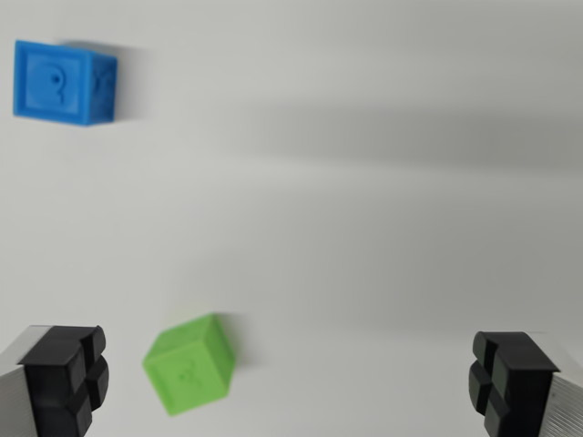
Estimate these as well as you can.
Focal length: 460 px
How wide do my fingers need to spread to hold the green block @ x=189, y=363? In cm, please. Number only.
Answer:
7.5
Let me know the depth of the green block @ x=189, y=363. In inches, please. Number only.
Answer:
14.8
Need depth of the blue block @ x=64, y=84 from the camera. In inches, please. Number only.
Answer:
12.9
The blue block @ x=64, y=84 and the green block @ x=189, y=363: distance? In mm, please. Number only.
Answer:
231
